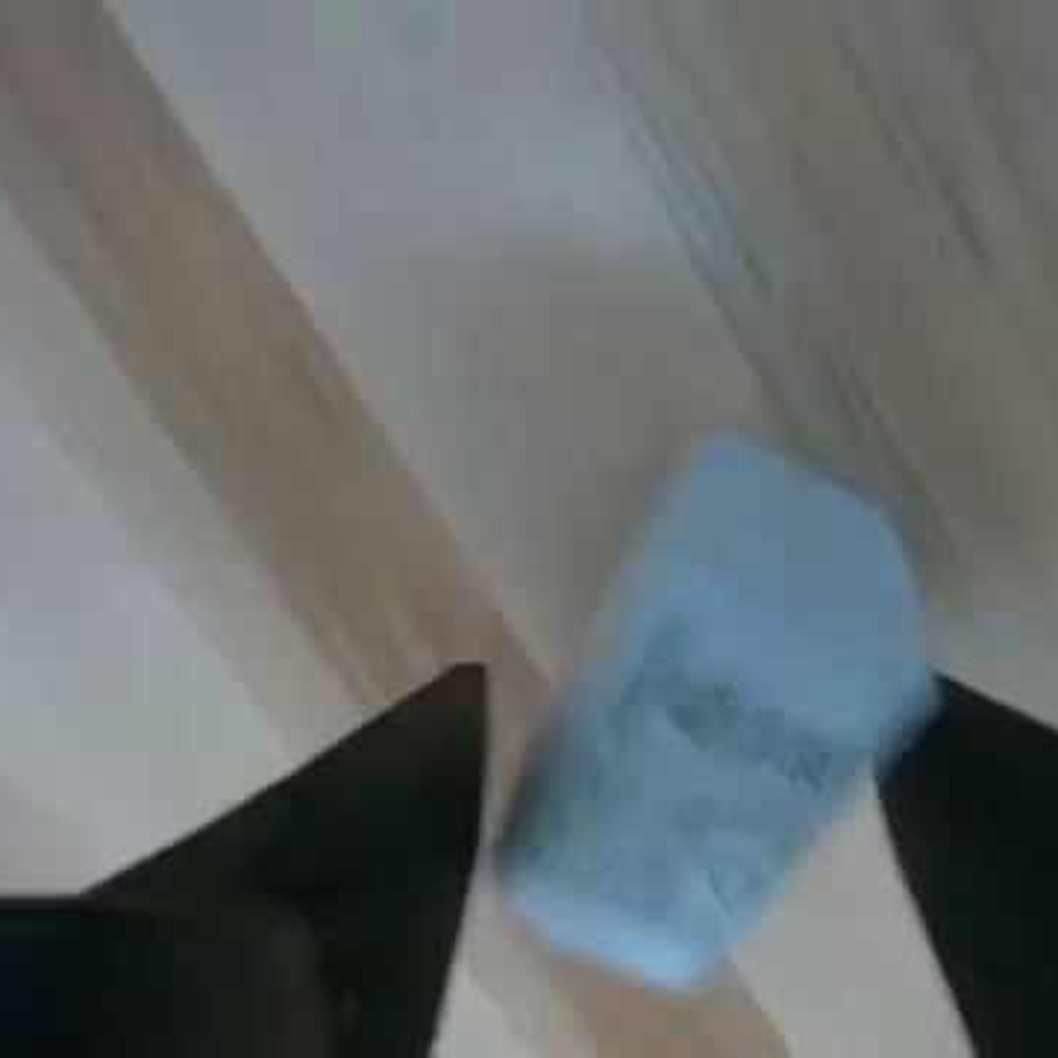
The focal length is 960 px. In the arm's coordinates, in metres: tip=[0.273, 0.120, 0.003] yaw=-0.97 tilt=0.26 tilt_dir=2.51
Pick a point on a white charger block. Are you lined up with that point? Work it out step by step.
White charger block: pixel (750, 689)
Going straight down, the gripper lands at: (690, 703)
Offset right in the picture ~ 0.008 m
Offset up in the picture ~ 0.014 m
Picture right, in the arm's axes = (cos(yaw), sin(yaw)) = (cos(-0.97), sin(-0.97)) = (0.565, -0.825)
Picture up, in the arm's axes = (-sin(yaw), cos(yaw)) = (0.825, 0.565)
Move = offset right * picture right + offset up * picture up = 0.008 * (0.565, -0.825) + 0.014 * (0.825, 0.565) = (0.016, 0.001) m
Goal = tip + move = (0.273, 0.120) + (0.016, 0.001) = (0.289, 0.121) m
Distance to move = sqrt(0.016**2 + 0.001**2) = 0.016 m
Lined up (within 0.02 m)? 0.016 < 0.02, so yes
